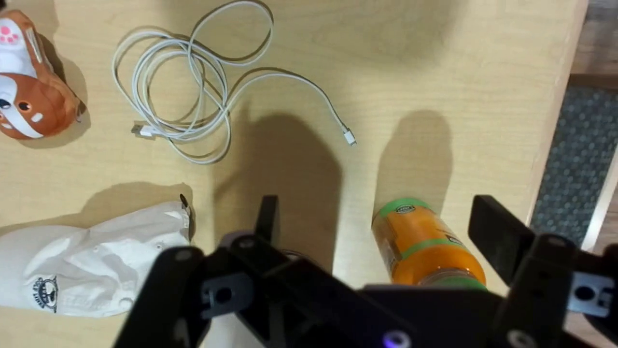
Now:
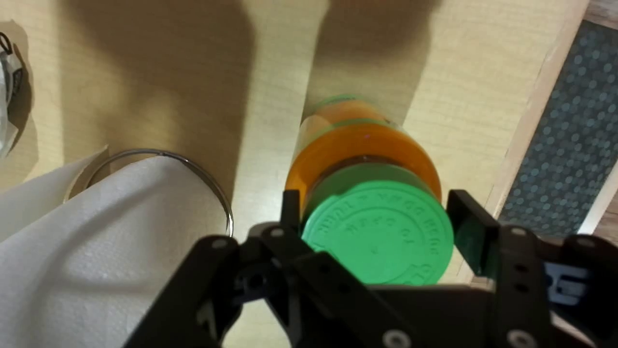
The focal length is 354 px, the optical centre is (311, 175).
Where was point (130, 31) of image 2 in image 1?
[259, 179]
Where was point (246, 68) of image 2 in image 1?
[336, 191]
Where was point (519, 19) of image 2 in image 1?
[512, 139]
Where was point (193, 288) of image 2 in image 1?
on the gripper
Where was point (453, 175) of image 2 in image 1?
hidden
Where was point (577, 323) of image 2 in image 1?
on the gripper
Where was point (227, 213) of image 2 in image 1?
hidden
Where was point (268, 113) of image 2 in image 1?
[352, 217]
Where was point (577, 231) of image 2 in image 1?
[582, 244]
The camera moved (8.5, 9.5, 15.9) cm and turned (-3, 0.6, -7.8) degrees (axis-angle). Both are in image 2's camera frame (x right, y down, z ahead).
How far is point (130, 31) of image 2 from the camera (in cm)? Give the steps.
Same point in image 1: (259, 179)
Lens distortion: small
With the camera's turn undone = (259, 179) rotated by (3, -0.6, 7.8) degrees = (256, 153)
Parallax in x = 256 - 130 = 126 px
Pixels from centre = 256 - 311 = -55 px
Depth = (focal length * move right - pixels from centre * move ahead) / parallax = (354 * 8.5 - (-55) * 15.9) / 126 = (3009 - (-874.5)) / 126 = 3883.5 / 126 = 30.8 cm
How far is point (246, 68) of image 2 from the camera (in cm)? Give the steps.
Same point in image 1: (336, 191)
Lens distortion: small
With the camera's turn undone = (336, 191) rotated by (3, -0.6, 7.8) degrees = (331, 175)
Parallax in y = 175 - 68 = 107 px
Pixels from centre = 175 - 175 = 0 px
Depth = (focal length * move down - pixels from centre * move ahead) / parallax = (354 * 9.5 - 0 * 15.9) / 107 = (3363 - 0) / 107 = 3363 / 107 = 31.4 cm
